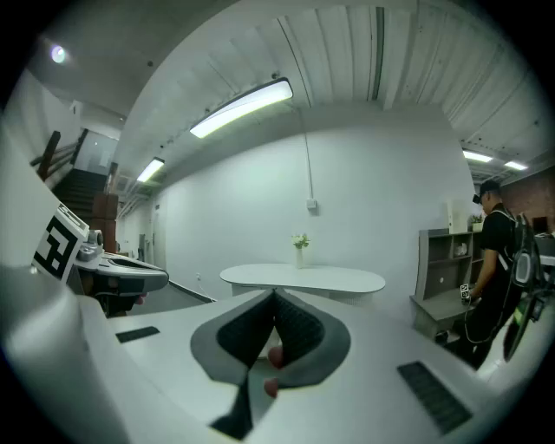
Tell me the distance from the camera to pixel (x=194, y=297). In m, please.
Maybe 1.86 meters.
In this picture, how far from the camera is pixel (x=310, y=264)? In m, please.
1.18 meters.
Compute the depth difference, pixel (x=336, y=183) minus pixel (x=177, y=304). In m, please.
Approximately -0.45 meters.
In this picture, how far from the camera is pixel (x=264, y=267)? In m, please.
About 1.14 meters.
